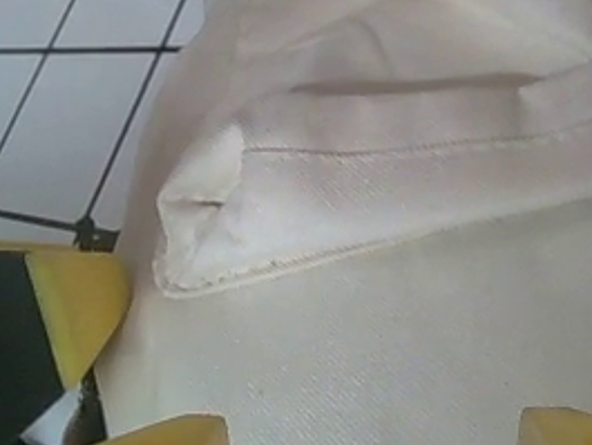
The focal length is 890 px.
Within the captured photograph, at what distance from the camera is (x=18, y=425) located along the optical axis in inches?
8.52

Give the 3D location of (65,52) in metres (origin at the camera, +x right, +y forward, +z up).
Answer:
(-0.132, 0.509, 0.098)

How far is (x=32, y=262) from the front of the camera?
0.219 m

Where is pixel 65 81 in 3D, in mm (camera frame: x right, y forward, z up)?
(-127, 495, 79)

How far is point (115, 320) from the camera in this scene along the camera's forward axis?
9.47 inches

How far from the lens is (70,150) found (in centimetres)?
46.4

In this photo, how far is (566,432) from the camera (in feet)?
0.273

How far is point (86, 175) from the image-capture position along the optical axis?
1.471 ft

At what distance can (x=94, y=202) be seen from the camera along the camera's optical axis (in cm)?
43.4

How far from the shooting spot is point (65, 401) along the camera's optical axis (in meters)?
0.236

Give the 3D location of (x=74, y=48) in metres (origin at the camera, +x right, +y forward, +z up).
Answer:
(-0.125, 0.503, 0.100)

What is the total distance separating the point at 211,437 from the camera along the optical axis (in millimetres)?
88
